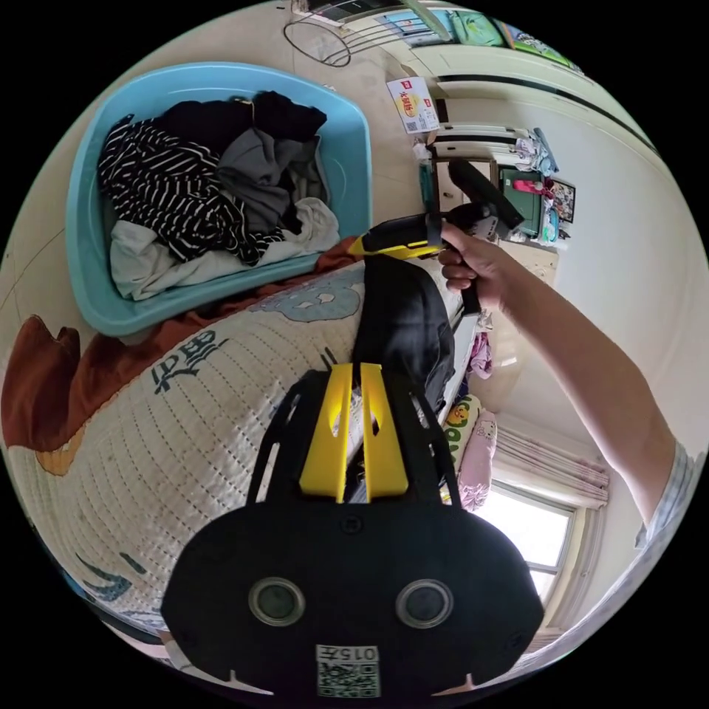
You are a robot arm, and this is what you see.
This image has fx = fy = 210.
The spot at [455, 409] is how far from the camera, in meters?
Estimated at 1.881 meters.
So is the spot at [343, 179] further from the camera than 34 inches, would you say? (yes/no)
No
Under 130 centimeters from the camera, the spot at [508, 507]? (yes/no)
No
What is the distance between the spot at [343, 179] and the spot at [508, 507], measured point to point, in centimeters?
roughly 319.8 centimeters
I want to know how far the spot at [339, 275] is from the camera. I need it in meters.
Depth: 0.299 meters.
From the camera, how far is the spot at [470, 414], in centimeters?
180.9 centimeters from the camera.
